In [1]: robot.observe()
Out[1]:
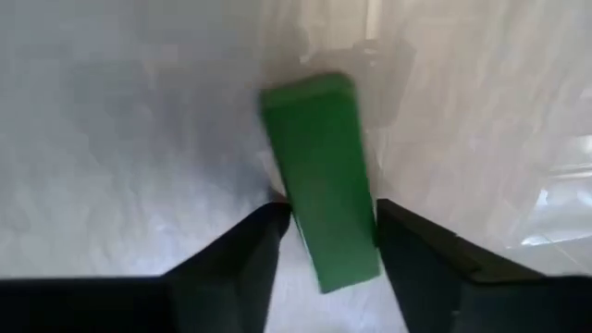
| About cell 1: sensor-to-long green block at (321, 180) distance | 9 cm |
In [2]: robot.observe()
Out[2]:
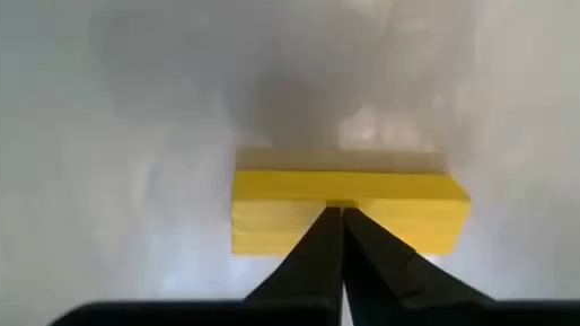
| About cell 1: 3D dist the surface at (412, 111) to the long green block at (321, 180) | 4 cm |
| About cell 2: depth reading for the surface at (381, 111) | 10 cm |
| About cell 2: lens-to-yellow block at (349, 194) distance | 11 cm |
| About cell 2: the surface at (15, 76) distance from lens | 9 cm |
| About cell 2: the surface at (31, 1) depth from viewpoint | 8 cm |
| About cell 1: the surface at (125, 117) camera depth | 8 cm |
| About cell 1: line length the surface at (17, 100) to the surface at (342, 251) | 10 cm |
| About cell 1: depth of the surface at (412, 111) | 10 cm |
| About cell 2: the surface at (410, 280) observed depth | 6 cm |
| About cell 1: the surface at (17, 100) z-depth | 8 cm |
